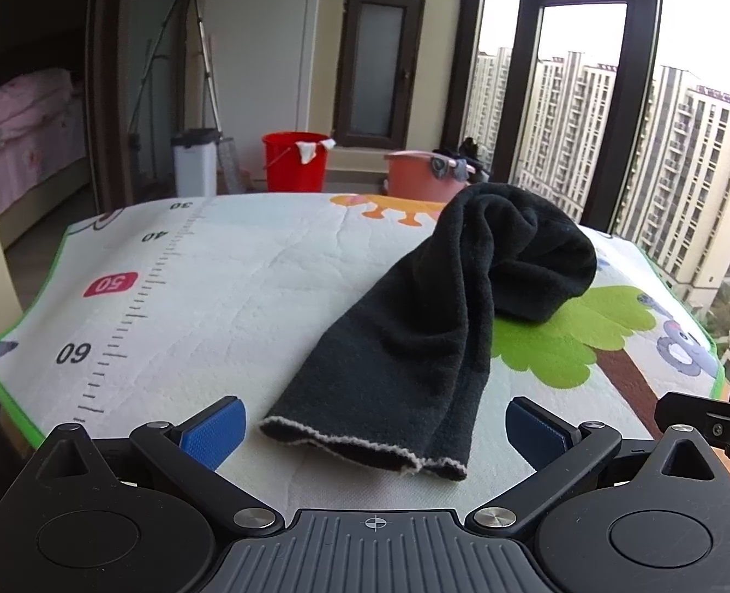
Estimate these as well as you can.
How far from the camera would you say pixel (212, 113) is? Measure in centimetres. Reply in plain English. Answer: Pixel (212, 113) sits 187.9 cm from the camera.
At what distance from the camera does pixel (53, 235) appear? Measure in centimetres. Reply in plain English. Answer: Pixel (53, 235) sits 139.2 cm from the camera.
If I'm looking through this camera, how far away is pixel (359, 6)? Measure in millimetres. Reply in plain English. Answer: The camera is separated from pixel (359, 6) by 1810 mm.
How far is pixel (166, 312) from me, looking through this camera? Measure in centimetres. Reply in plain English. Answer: Relative to the camera, pixel (166, 312) sits at a depth of 30.7 cm.
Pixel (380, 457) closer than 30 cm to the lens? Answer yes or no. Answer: yes
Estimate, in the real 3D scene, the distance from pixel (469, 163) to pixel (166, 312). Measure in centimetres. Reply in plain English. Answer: A straight line from pixel (469, 163) to pixel (166, 312) would be 188.5 cm long.
